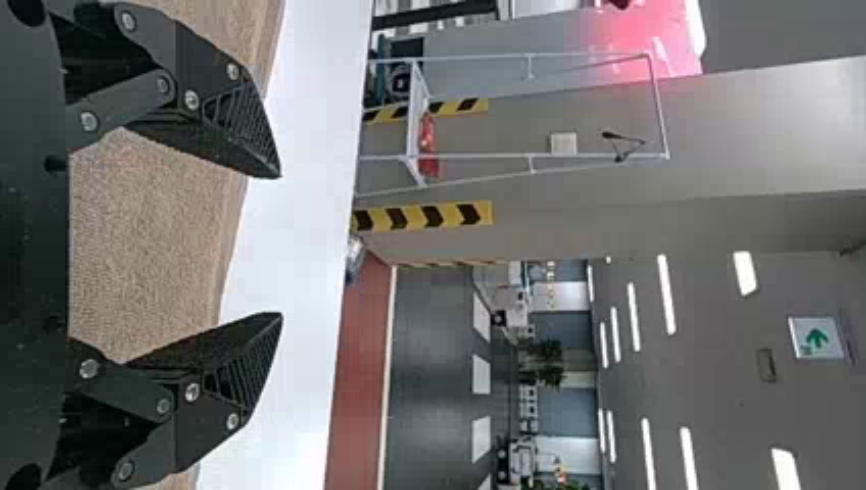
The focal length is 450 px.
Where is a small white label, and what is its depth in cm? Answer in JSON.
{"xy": [815, 339], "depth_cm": 247.5}
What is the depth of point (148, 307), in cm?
24.9
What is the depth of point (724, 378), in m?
4.235
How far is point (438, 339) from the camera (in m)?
4.469
